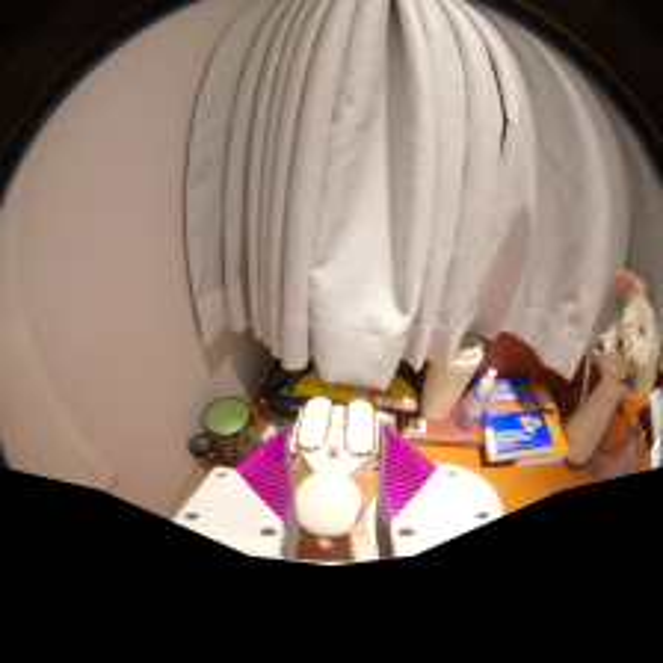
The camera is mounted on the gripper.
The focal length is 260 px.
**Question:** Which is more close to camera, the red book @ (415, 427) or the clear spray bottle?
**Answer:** The clear spray bottle

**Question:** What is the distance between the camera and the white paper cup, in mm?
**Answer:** 395 millimeters

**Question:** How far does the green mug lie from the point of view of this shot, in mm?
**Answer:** 336 millimeters

